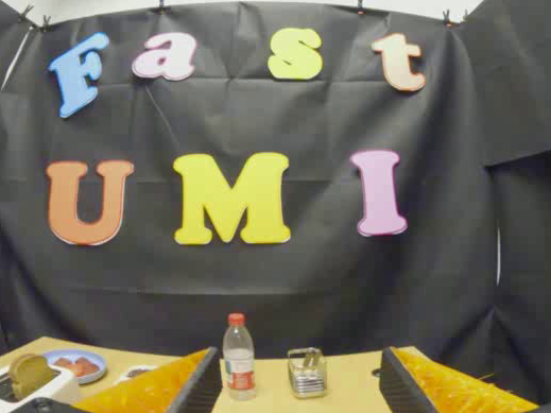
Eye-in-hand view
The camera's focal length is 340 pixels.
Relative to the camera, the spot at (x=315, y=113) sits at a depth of 1094 mm.
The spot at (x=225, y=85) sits 1090 mm from the camera.
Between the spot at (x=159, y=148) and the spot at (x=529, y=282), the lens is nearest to the spot at (x=529, y=282).
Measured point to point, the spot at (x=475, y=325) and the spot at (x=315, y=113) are 1006 mm apart.
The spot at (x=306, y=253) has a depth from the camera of 1052 mm.
